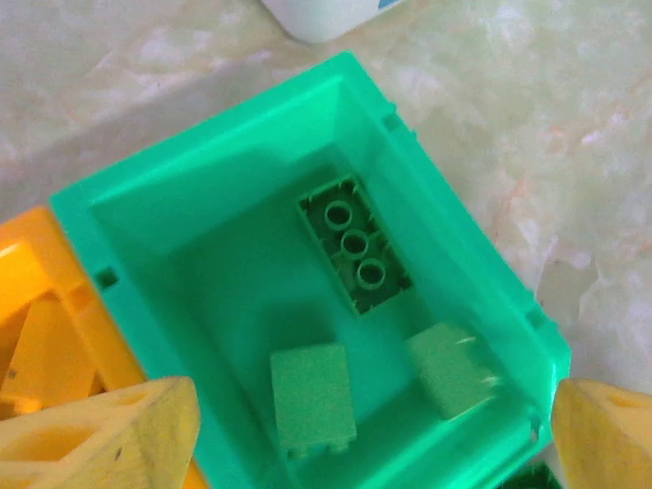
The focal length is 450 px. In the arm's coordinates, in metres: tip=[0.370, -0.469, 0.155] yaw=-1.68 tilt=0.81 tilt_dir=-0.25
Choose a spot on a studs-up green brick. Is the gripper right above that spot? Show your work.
Studs-up green brick: at (353, 245)
Going straight down, the gripper lands at: (341, 369)
Error right in the picture ≈ 0.006 m
Error up in the picture ≈ 0.057 m
Picture right, in the arm's axes = (cos(yaw), sin(yaw)) = (cos(-1.68), sin(-1.68)) = (-0.109, -0.994)
Picture up, in the arm's axes = (-sin(yaw), cos(yaw)) = (0.994, -0.109)
Move = error right * picture right + error up * picture up = 0.006 * (-0.109, -0.994) + 0.057 * (0.994, -0.109) = (0.056, -0.012) m
Target = tip + move = (0.370, -0.469) + (0.056, -0.012) = (0.426, -0.481) m
Length of the move = sqrt(0.056^2 + (-0.012)^2) = 0.057 m
Lined up (within 0.02 m)? 0.057 >= 0.02, so no
